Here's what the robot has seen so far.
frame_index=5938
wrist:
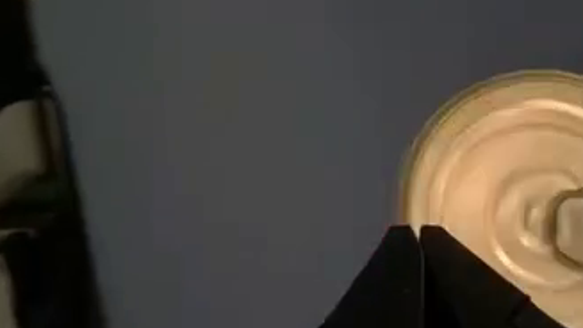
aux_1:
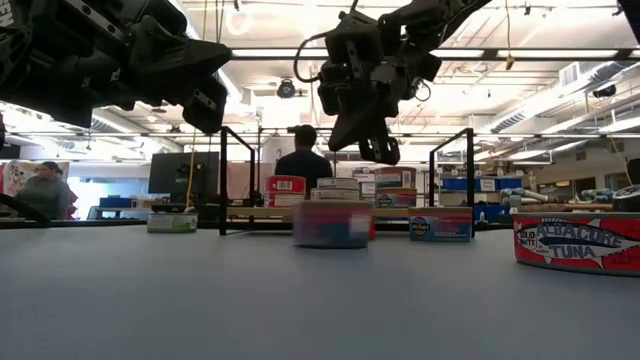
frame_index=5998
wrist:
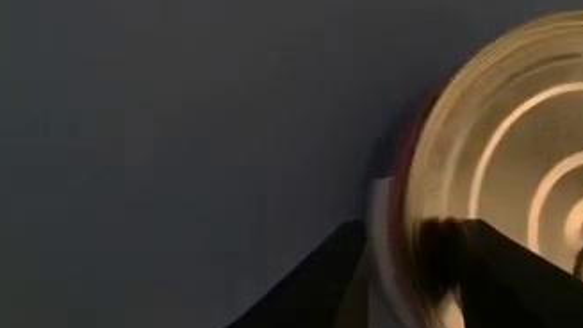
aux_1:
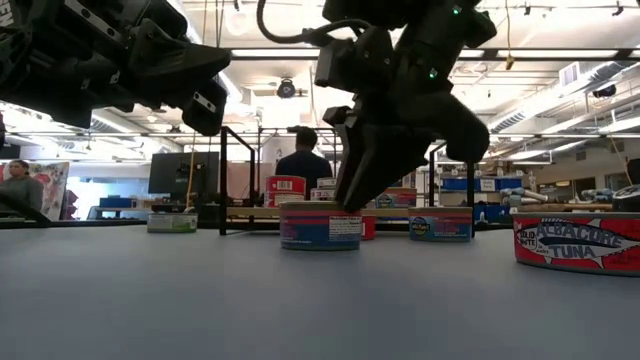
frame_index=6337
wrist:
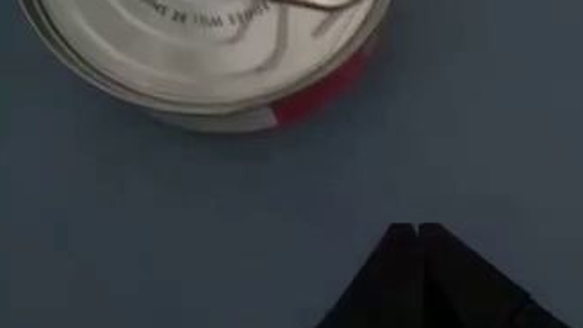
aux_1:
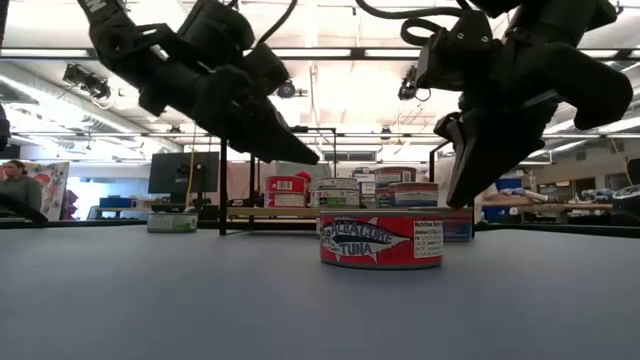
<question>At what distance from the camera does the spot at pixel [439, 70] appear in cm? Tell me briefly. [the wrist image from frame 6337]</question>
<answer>15.2 cm.</answer>
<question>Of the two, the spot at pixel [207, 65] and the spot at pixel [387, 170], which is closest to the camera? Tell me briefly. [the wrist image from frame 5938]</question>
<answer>The spot at pixel [387, 170] is closest.</answer>
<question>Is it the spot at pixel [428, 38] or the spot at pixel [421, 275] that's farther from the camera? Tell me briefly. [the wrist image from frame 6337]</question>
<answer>The spot at pixel [428, 38].</answer>
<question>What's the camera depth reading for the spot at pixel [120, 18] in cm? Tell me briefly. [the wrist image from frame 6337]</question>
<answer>The depth is 12.6 cm.</answer>
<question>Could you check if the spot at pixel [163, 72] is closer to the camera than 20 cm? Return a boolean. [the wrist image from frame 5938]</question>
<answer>false</answer>
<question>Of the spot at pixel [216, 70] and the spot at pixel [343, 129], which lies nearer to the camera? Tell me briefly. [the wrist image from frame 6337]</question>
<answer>The spot at pixel [216, 70] is in front.</answer>
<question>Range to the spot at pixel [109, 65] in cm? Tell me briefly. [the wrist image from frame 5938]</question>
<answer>That's 43.5 cm.</answer>
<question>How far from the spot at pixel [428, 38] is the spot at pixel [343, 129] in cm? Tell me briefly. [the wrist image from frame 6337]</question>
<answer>3.4 cm</answer>
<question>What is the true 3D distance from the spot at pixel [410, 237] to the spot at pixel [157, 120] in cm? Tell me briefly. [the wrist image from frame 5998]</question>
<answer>The distance is about 6.5 cm.</answer>
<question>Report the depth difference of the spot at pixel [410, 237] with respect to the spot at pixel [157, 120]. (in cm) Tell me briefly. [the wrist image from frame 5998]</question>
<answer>Close to -2.9 cm.</answer>
